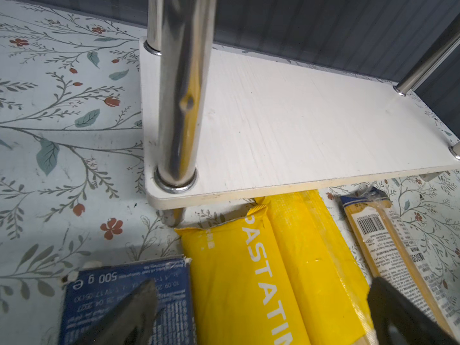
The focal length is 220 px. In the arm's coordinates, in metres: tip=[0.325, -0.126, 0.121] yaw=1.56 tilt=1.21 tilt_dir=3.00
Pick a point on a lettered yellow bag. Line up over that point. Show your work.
Lettered yellow bag: at (238, 291)
Spot straight below the gripper: (223, 318)
Error right in the picture ≈ 0.009 m
Error up in the picture ≈ 0.016 m
Picture right, in the arm's axes = (cos(yaw), sin(yaw)) = (cos(1.56), sin(1.56)) = (0.011, 1.000)
Picture up, in the arm's axes = (-sin(yaw), cos(yaw)) = (-1.000, 0.011)
Move = error right * picture right + error up * picture up = 0.009 * (0.011, 1.000) + 0.016 * (-1.000, 0.011) = (-0.016, 0.009) m
Goal = tip + move = (0.325, -0.126) + (-0.016, 0.009) = (0.309, -0.117) m
Distance to move = sqrt((-0.016)^2 + 0.009^2) = 0.018 m
Already lined up (within 0.02 m)? 0.018 < 0.02, so yes
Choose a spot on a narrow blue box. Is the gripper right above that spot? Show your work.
Narrow blue box: at (128, 284)
Spot straight below the gripper: (223, 318)
Error right in the picture ≈ -0.066 m
Error up in the picture ≈ 0.012 m
Picture right, in the arm's axes = (cos(yaw), sin(yaw)) = (cos(1.56), sin(1.56)) = (0.011, 1.000)
Picture up, in the arm's axes = (-sin(yaw), cos(yaw)) = (-1.000, 0.011)
Move = error right * picture right + error up * picture up = -0.066 * (0.011, 1.000) + 0.012 * (-1.000, 0.011) = (-0.013, -0.066) m
Goal = tip + move = (0.325, -0.126) + (-0.013, -0.066) = (0.312, -0.192) m
Distance to move = sqrt((-0.013)^2 + (-0.066)^2) = 0.067 m
Lined up (within 0.02 m)? 0.067 >= 0.02, so no
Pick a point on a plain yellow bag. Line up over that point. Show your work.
Plain yellow bag: at (315, 257)
Spot straight below the gripper: (223, 318)
Error right in the picture ≈ 0.082 m
Error up in the picture ≈ 0.049 m
Picture right, in the arm's axes = (cos(yaw), sin(yaw)) = (cos(1.56), sin(1.56)) = (0.011, 1.000)
Picture up, in the arm's axes = (-sin(yaw), cos(yaw)) = (-1.000, 0.011)
Move = error right * picture right + error up * picture up = 0.082 * (0.011, 1.000) + 0.049 * (-1.000, 0.011) = (-0.048, 0.083) m
Goal = tip + move = (0.325, -0.126) + (-0.048, 0.083) = (0.277, -0.043) m
Distance to move = sqrt((-0.048)^2 + 0.083^2) = 0.096 m
Already lined up (within 0.02 m)? 0.096 >= 0.02, so no
